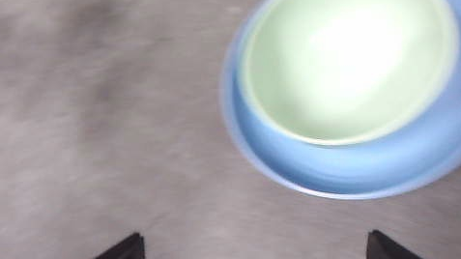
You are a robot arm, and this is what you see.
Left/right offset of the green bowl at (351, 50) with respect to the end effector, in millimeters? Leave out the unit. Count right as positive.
76
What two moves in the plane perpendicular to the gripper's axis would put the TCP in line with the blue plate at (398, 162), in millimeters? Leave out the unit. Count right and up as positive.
(99, -51)
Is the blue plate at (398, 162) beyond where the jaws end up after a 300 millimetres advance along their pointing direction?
nope
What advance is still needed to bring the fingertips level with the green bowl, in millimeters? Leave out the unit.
243
